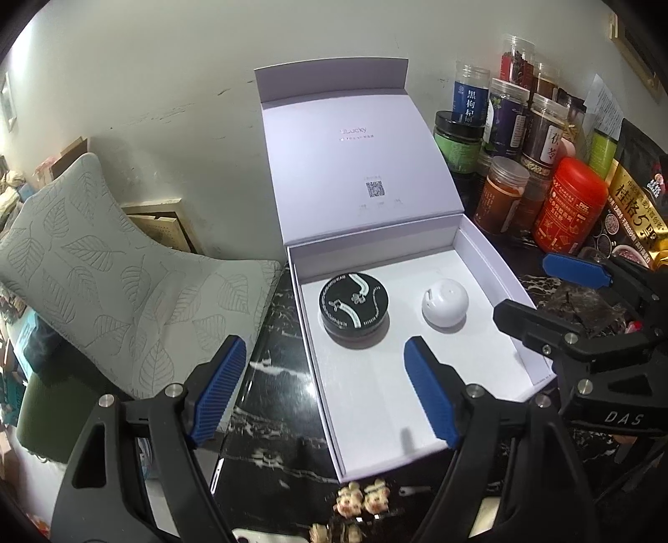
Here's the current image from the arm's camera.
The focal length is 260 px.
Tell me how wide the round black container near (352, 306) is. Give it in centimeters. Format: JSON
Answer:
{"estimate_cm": 6.5}
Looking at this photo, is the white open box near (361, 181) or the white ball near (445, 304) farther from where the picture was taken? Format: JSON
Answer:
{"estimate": "white open box"}
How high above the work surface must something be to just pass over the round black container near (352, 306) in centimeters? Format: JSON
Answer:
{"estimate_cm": 3.7}
